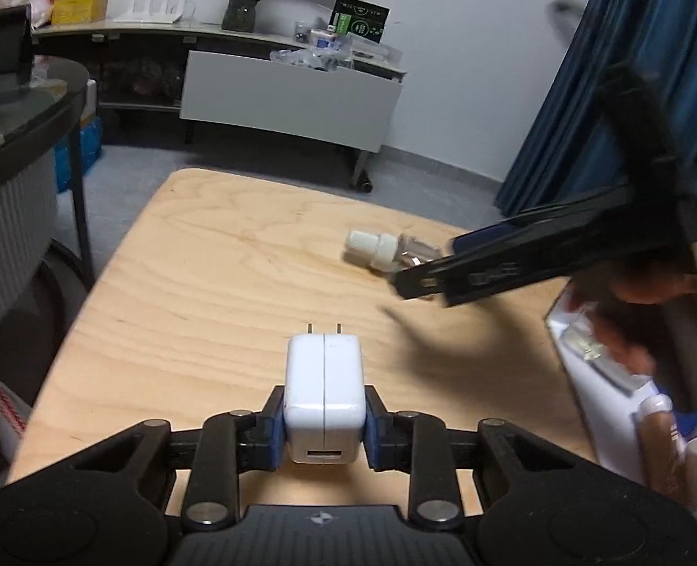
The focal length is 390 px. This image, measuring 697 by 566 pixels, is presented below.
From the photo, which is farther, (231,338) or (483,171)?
(483,171)

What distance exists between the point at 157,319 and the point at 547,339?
0.305 meters

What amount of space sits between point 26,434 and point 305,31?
1.290m

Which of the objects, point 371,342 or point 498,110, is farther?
point 498,110

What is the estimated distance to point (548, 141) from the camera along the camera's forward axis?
139.8cm

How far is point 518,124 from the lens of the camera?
5.088 feet

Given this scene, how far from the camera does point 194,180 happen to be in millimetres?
331

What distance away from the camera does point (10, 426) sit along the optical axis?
10.62 inches

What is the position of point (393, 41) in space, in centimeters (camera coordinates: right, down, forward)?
(18.4, -93.4, 130.0)

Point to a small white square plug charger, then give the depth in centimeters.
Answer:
(325, 394), 12.1 centimeters

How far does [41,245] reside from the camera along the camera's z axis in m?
0.377

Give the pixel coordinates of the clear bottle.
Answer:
(379, 253)

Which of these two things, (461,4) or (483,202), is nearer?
(461,4)

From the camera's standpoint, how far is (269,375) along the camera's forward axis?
198 mm

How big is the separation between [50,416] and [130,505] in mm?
129

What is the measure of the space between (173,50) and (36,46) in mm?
489

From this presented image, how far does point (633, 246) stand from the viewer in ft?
0.414

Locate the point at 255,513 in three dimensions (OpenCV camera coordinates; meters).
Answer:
(-0.015, 0.038, 0.056)

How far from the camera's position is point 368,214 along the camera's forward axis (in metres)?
0.376
